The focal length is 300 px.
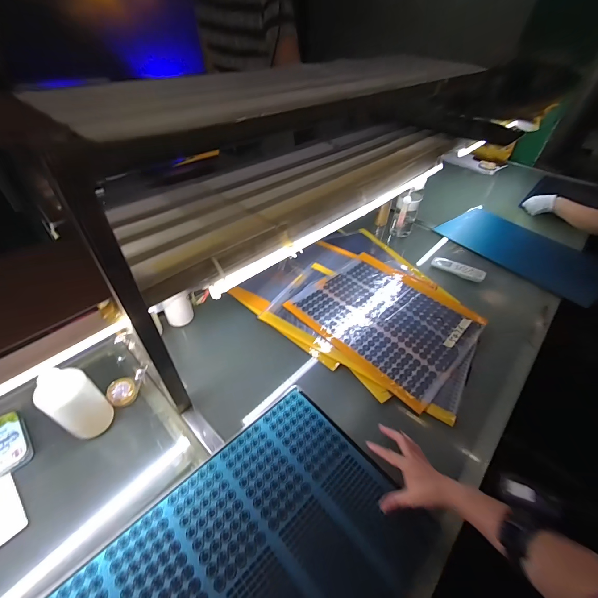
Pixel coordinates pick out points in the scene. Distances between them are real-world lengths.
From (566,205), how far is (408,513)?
1510 mm

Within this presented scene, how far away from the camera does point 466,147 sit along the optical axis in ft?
3.705

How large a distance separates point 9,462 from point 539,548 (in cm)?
82.5

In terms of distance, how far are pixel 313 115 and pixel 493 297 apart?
1123 mm

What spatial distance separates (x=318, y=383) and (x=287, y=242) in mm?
327

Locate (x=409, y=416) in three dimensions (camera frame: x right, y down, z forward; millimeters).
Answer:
(233, 249, 629)

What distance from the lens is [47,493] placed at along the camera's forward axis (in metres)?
0.504

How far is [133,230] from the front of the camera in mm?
500

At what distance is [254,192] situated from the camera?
0.669m

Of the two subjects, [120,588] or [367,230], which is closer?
[120,588]

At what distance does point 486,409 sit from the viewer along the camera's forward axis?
64.9 centimetres

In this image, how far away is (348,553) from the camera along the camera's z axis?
476 millimetres

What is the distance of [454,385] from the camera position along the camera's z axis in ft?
2.263

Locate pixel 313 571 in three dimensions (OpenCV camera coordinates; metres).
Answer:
(0.023, 0.416, 0.455)

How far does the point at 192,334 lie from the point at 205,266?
16.85 inches

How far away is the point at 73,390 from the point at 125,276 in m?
0.271

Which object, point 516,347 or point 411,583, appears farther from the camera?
point 516,347

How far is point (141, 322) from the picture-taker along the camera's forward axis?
42.0 cm

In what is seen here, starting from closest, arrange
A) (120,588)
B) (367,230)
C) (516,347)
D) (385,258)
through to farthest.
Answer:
(120,588) → (516,347) → (385,258) → (367,230)

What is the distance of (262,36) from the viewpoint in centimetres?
104.7

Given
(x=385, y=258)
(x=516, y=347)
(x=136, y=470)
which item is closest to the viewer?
(x=136, y=470)

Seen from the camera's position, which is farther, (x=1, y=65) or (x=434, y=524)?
(x=1, y=65)

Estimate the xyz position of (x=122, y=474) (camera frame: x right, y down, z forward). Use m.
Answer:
(-0.376, 0.373, 0.632)
